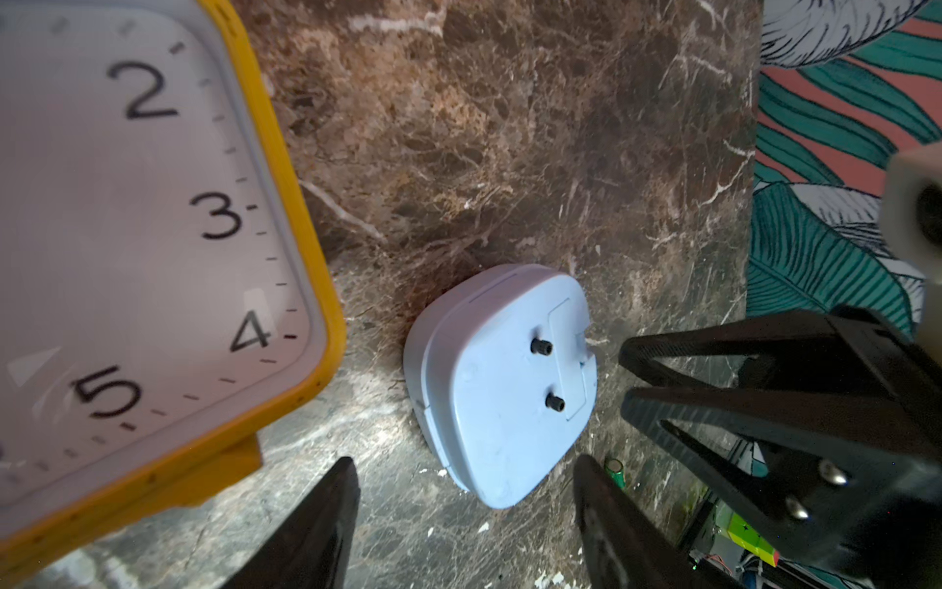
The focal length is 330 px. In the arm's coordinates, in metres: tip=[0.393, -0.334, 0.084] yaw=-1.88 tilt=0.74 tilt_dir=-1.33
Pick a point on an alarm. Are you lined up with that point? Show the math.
Alarm: pixel (171, 320)
Where the gripper would land if lowered vertically: (374, 397)
Gap right in the image ≈ -0.062 m
Gap up in the image ≈ 0.045 m
Image right, in the arm's axes = (cos(yaw), sin(yaw)) = (cos(-1.88), sin(-1.88)) = (-0.304, -0.953)
Image up, in the arm's axes = (-sin(yaw), cos(yaw)) = (0.953, -0.304)
Move = gap right × image right + gap up × image up = -0.062 × (-0.304, -0.953) + 0.045 × (0.953, -0.304) = (0.062, 0.045) m
Goal = tip + move = (0.393, -0.334) + (0.062, 0.045) = (0.455, -0.289) m
Distance to move = √(0.062² + 0.045²) = 0.077 m
Lined up (within 0.02 m)? 0.077 ≥ 0.02, so no
